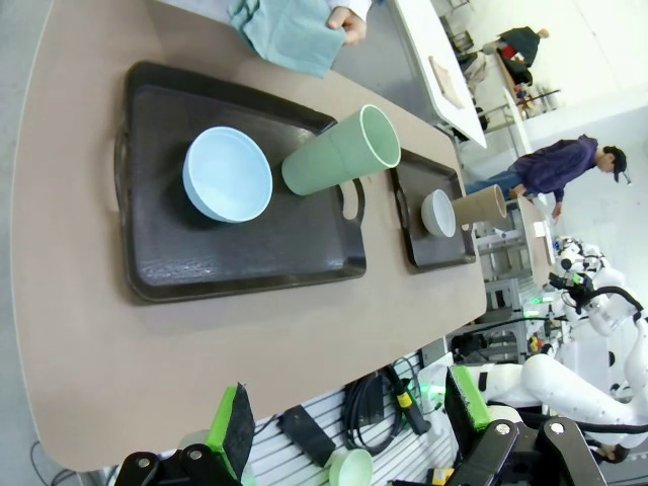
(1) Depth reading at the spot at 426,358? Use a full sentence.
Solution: The camera sees the spot at 426,358 at a depth of 104.3 cm.
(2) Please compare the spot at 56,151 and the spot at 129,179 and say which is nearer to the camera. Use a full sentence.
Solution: Measured from the camera, the closer of the spot at 56,151 and the spot at 129,179 is the spot at 56,151.
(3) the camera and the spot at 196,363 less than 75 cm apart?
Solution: yes
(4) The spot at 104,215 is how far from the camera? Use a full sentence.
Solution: Along the camera's viewing axis, the spot at 104,215 is 34.4 cm out.
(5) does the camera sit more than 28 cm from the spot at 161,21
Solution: yes
